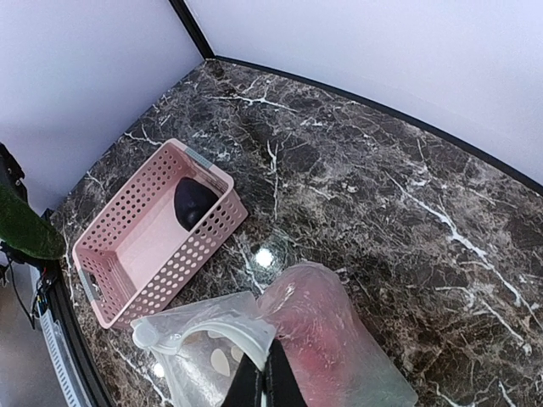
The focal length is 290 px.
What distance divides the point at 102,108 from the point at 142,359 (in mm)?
689

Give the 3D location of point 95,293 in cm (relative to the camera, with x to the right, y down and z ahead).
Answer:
(-27.2, 14.5, 40.1)

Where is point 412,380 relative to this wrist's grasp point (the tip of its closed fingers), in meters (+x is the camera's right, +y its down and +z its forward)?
(0.176, 0.156, 0.176)

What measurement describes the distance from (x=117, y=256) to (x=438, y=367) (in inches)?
22.42

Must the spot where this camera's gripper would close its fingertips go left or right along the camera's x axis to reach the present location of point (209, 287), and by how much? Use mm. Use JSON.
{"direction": "left", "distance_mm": 83}

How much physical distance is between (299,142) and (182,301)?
0.335m

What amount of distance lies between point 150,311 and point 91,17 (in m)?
0.745

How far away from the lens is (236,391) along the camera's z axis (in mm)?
63

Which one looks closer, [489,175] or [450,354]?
[450,354]

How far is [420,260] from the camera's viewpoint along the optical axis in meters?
0.339

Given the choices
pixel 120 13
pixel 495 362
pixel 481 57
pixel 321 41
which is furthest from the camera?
pixel 120 13

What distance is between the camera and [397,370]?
0.282 m

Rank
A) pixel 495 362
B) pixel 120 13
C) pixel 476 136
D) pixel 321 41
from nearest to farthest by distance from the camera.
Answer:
1. pixel 495 362
2. pixel 476 136
3. pixel 321 41
4. pixel 120 13

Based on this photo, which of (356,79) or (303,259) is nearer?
(303,259)

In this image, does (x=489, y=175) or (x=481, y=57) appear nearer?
(x=481, y=57)

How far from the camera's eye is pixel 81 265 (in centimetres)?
43.6

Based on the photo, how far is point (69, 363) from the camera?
1.418ft

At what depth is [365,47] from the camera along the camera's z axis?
432mm

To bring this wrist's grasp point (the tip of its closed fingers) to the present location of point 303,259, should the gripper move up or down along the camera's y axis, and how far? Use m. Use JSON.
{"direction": "down", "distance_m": 0.025}

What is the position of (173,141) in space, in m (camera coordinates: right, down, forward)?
(-0.165, -0.116, 0.508)

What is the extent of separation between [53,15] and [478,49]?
2.940 feet

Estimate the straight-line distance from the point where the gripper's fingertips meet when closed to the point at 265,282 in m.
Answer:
0.313

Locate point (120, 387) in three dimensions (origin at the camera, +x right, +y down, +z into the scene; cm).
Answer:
(-24.1, 30.9, 38.0)

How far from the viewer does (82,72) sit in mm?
640

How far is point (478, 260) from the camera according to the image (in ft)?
1.006

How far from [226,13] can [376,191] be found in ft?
1.878

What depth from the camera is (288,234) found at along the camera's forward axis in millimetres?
429
